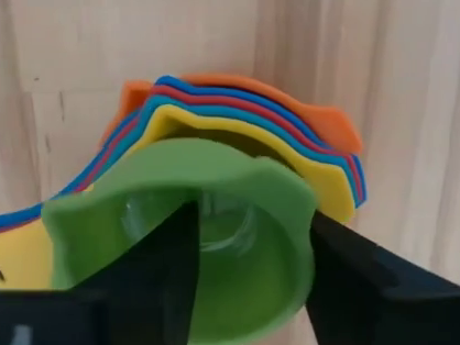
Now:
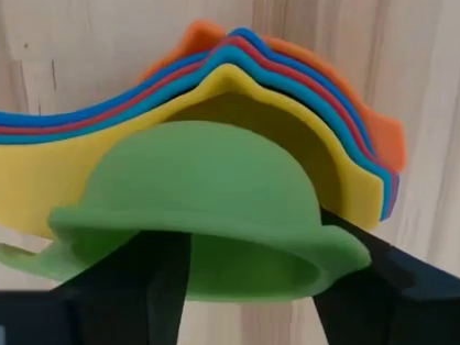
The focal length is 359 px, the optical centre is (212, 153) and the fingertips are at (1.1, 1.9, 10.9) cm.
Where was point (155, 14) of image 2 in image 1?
[161, 49]
